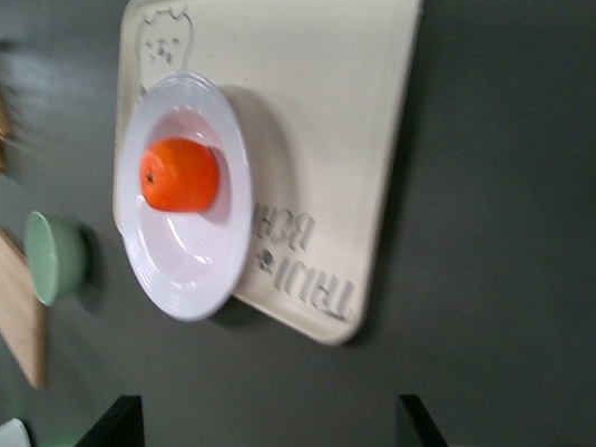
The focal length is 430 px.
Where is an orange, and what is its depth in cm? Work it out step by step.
Position in the image: (178, 167)
Opposite edges: (140, 175), (217, 175)
Size in pixels = 217 − 140 = 77 px
Physical size ≈ 6.8 cm
Depth = focal length × physical size ÷ size in pixels = 430 × 6.8 ÷ 77 = 38.0 cm
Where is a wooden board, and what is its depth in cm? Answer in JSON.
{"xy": [17, 311], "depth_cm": 92.0}
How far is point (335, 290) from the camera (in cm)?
31.7
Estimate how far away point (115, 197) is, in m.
0.572
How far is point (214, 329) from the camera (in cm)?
43.7
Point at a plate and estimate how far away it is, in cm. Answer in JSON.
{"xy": [186, 256], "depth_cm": 45.2}
